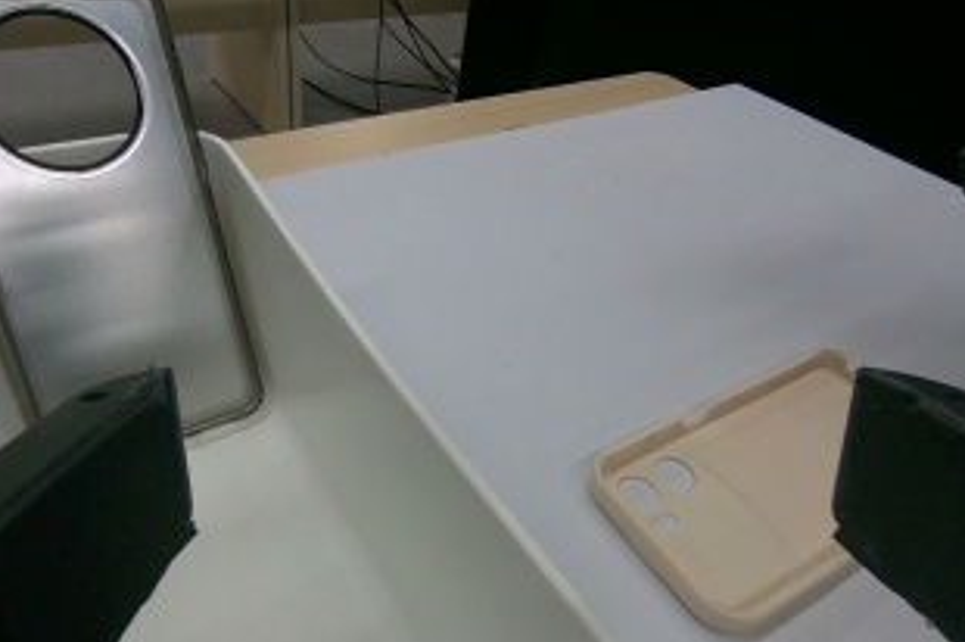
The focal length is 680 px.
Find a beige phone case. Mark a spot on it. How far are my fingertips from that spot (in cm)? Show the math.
Where the fingertips would meet: pixel (514, 388), depth ≈ 11.4 cm
Beige phone case: pixel (711, 487), depth ≈ 27.8 cm
Forward = object depth - fingertip depth = 27.8 - 11.4 = 16.4 cm
Right of the fingertips ≈ 9.5 cm
Down from the fingertips ≈ 5.2 cm
Total distance = sqrt(forward^2 + right^2 + down^2) = sqrt(16.4^2 + 9.5^2 + 5.2^2) = 19.7 cm
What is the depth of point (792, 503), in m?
0.278
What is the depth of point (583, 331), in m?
0.345
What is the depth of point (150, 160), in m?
0.247
